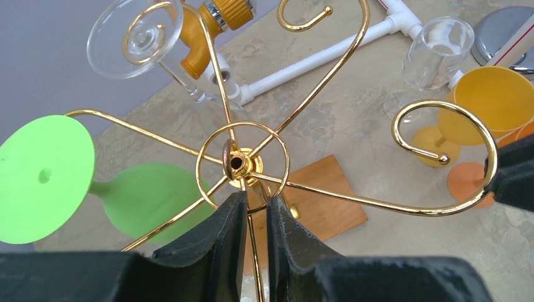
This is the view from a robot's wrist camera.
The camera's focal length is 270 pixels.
Which is it in the photo: is the yellow cup at [492, 91] up or down from the gold rack at [242, 170]?
Answer: up
To get to the gold rack at [242, 170] in this view, which way must the yellow cup at [492, 91] slide, left or right?
Answer: left
Would the fingertips end up beyond the yellow cup at [492, 91] if the gripper moved forward exactly 25 cm?
Answer: yes
If the yellow cup at [492, 91] is the reference, is the gold rack at [242, 170] closer to the camera or farther away?
Answer: closer
